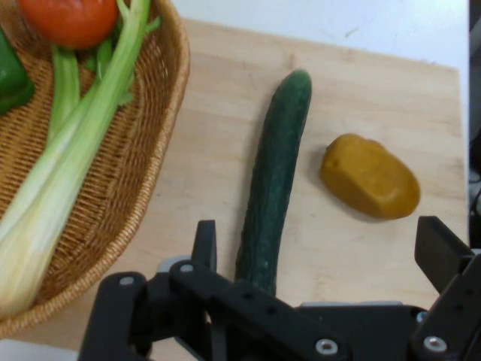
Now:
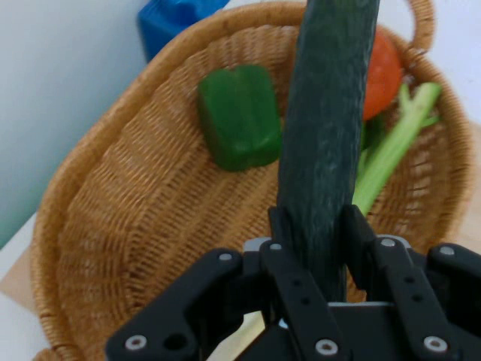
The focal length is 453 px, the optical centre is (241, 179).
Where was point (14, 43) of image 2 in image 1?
out of view
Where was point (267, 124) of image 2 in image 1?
[2, 60]
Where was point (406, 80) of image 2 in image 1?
out of view
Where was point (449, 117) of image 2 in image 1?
[164, 16]
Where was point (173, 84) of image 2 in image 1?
out of view
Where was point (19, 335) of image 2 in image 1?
out of view
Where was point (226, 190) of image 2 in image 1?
out of view
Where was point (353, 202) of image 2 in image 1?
[95, 105]
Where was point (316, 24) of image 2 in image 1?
out of view
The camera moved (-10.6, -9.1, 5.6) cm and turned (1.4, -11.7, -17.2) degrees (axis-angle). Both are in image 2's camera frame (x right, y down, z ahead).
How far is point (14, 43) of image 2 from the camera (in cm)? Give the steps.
In image 1: out of view, so can't triangulate
Depth by eye ≈ 47.9 cm
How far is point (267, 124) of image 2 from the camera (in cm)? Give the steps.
In image 1: (2, 60)
Lens distortion: small
Without the rotation = (2, 60) rotated by (-1.4, 11.7, 17.2) degrees = (149, 33)
Disparity in x = 149 - 267 = -118 px
Pixels from centre = 149 - 241 = -92 px
Depth = (focal length * move right - pixels from centre * move ahead) / disparity = (453 * (-10.6) - (-92) * 5.6) / (-118) = (-4801.8 - (-515.2)) / (-118) = -4286.6 / (-118) = 36.3 cm
